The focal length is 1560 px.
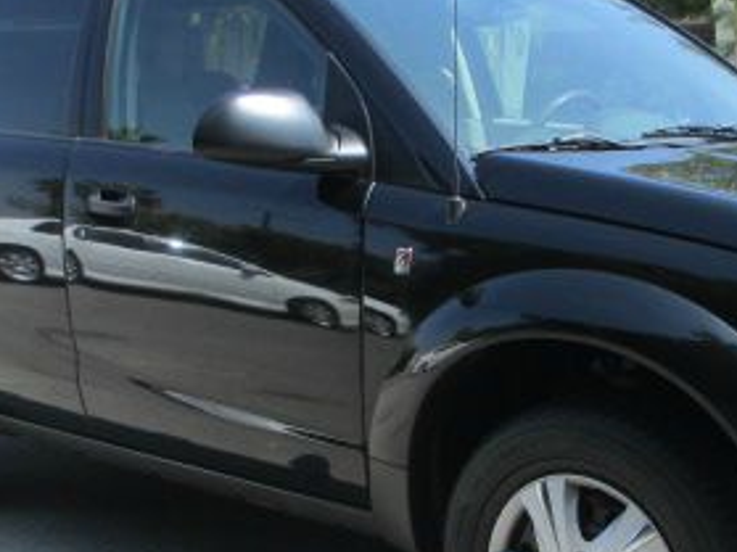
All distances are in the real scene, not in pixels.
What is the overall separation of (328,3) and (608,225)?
1.08 meters

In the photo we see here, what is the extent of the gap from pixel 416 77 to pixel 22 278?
4.97ft

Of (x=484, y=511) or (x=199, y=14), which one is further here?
(x=199, y=14)

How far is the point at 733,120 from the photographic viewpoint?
4.35 metres

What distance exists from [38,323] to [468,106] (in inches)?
62.2

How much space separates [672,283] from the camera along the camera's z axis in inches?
125

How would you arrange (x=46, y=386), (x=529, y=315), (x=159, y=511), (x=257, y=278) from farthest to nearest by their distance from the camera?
(x=159, y=511), (x=46, y=386), (x=257, y=278), (x=529, y=315)

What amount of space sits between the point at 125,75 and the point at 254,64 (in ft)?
1.68

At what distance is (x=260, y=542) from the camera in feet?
16.9

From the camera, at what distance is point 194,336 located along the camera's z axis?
4131mm

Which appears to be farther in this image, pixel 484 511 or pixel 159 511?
pixel 159 511

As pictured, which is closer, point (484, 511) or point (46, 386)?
point (484, 511)

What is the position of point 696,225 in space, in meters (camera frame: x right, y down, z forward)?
(0.67, -0.10, 3.18)

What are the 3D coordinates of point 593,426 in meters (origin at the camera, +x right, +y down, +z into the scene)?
(0.47, 0.32, 3.27)

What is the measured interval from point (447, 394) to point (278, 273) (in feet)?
1.88

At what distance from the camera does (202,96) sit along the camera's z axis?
4299 millimetres

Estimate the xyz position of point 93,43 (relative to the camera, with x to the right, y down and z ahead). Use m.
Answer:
(-0.80, -0.67, 4.65)

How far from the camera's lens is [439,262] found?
354cm

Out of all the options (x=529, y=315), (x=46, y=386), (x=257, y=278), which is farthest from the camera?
(x=46, y=386)

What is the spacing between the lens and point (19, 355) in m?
4.78

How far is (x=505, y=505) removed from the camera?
3.44m

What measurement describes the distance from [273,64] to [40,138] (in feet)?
3.11

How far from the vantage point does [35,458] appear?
6.35m
